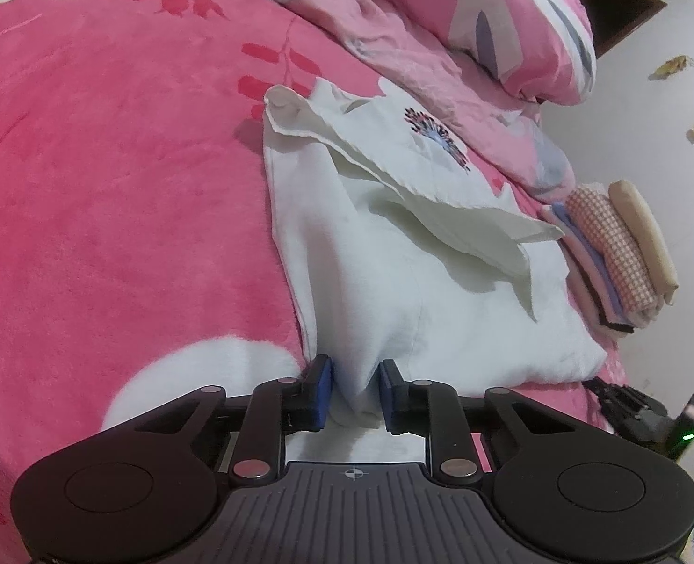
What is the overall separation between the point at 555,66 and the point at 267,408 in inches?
31.62

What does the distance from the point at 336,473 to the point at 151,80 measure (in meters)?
0.247

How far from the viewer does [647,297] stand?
1.426ft

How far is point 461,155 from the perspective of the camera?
0.508 metres

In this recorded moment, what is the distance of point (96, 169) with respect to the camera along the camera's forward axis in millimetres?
128

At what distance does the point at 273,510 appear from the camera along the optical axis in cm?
5.2

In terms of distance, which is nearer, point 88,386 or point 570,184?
point 88,386

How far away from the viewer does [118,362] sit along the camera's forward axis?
0.343ft

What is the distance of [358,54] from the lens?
0.449 meters

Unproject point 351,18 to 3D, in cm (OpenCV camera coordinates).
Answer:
(0.5, -41.8, 43.8)

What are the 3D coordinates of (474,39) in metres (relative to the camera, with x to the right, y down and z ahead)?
(0.257, -0.496, 0.553)

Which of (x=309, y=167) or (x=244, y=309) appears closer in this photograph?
(x=244, y=309)

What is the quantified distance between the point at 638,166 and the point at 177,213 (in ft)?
6.152

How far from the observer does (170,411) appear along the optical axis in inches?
3.21

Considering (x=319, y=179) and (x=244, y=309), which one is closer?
(x=244, y=309)

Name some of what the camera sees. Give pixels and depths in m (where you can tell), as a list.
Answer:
- crumpled pale pink quilt (401, 48): 0.496 m
- white shirt (401, 277)
- pink blanket (120, 188): 0.134 m

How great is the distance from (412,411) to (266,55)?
353 millimetres

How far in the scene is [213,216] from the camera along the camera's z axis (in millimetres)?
161
